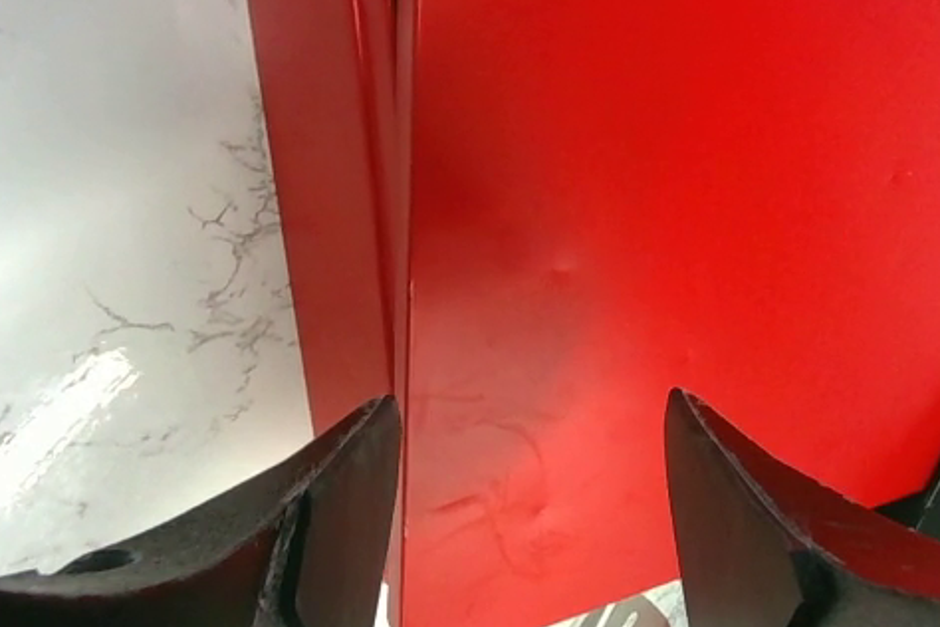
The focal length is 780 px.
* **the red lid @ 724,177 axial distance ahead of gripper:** 6 cm
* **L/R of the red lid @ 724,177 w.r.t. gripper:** Right
